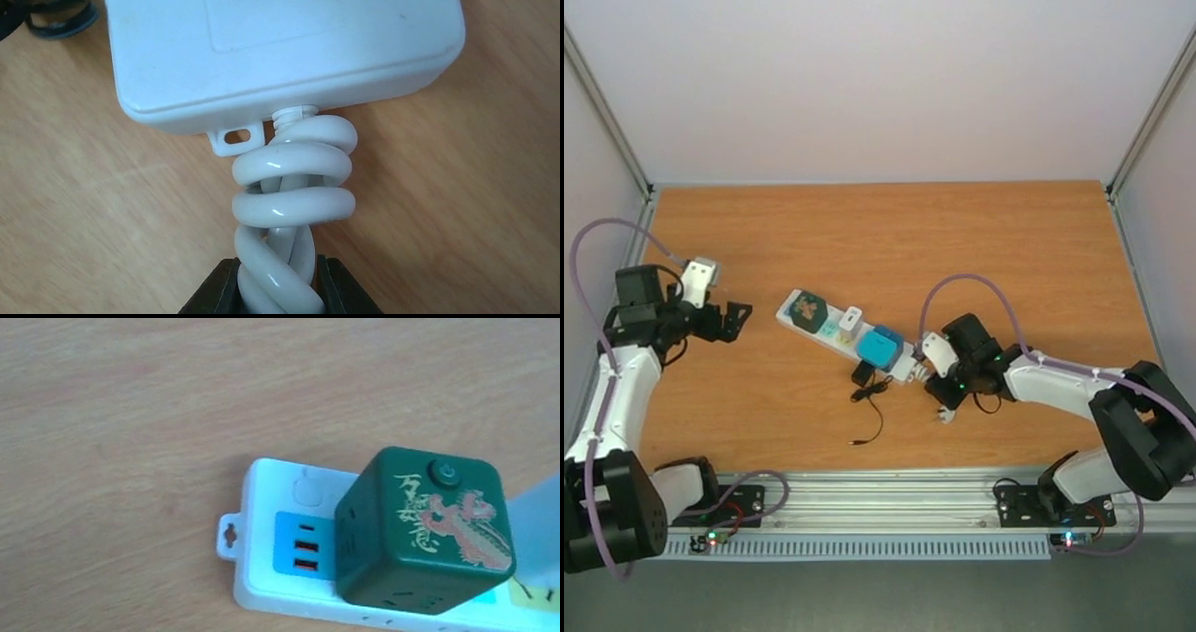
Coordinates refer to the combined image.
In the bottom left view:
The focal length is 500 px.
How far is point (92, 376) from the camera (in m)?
0.315
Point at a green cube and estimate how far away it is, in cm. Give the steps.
Position in the image: (422, 526)
Opposite edges: (335, 521), (511, 543)
Span in the image = √((511 − 335)² + (543 − 521)²) = 177 px
Physical span ≈ 7.5 cm
Depth = focal length × physical span ÷ span in the image = 500 × 7.5 ÷ 177 = 21.2 cm
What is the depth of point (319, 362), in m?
0.347
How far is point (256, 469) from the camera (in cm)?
26.0
